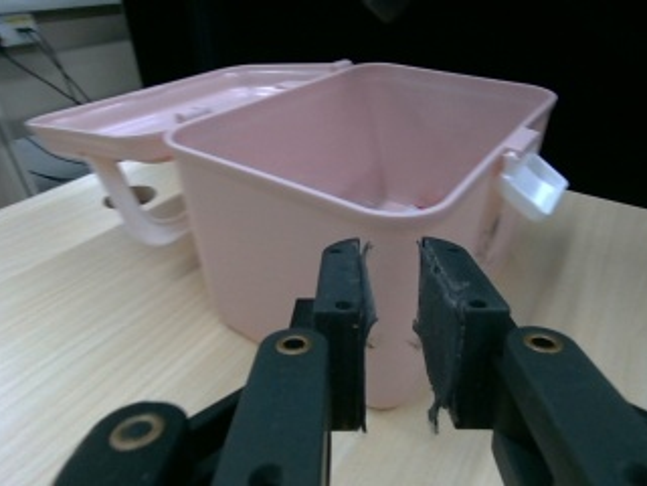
Prompt: What depth does the camera see the white latch at (532, 185) at? Use cm.
Response: Approximately 21.6 centimetres.

Prompt: Can you estimate how far the spot at pixel (522, 288) is from the white latch at (532, 185)? Use cm.
Response: Approximately 12.2 centimetres.

Prompt: Camera distance of the spot at pixel (360, 144)? Use cm.
Response: Approximately 38.7 centimetres.

Prompt: In this photo, does the spot at pixel (314, 367) lie less than 11 centimetres from the point the shot was taken from? Yes or no?
Response: Yes.

